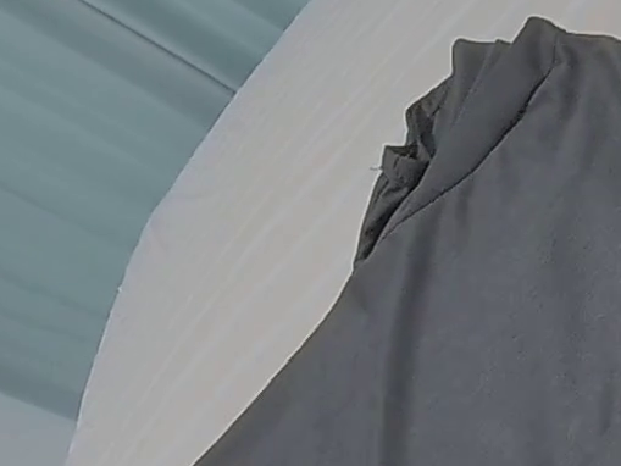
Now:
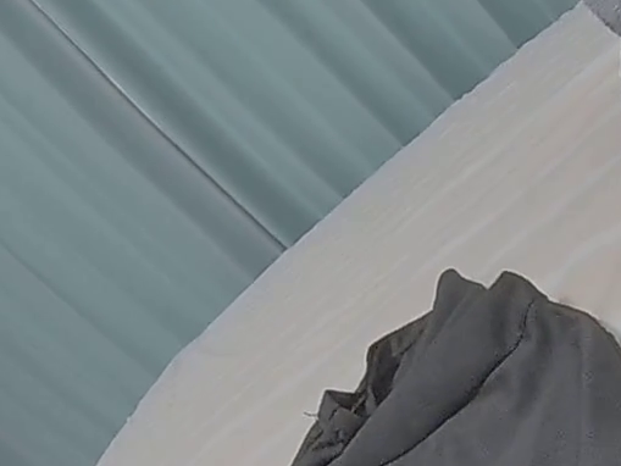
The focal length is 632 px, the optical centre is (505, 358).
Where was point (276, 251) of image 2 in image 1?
[229, 90]
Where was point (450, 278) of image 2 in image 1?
[463, 45]
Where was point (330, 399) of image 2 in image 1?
[390, 153]
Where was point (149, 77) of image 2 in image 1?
out of view
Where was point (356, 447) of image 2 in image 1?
[430, 176]
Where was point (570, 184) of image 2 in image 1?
out of view
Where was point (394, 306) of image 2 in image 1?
[409, 84]
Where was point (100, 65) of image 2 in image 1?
out of view
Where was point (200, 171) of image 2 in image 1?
[135, 33]
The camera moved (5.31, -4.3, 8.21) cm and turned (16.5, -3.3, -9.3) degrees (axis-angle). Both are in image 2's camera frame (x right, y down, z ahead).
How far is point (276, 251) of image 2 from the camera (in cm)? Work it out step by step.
Same point in image 1: (229, 90)
Lens distortion: too large to triangulate
Depth by eye: about 158.1 cm
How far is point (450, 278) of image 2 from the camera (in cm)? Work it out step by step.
Same point in image 1: (463, 45)
Lens distortion: too large to triangulate
Depth by eye: about 35.2 cm
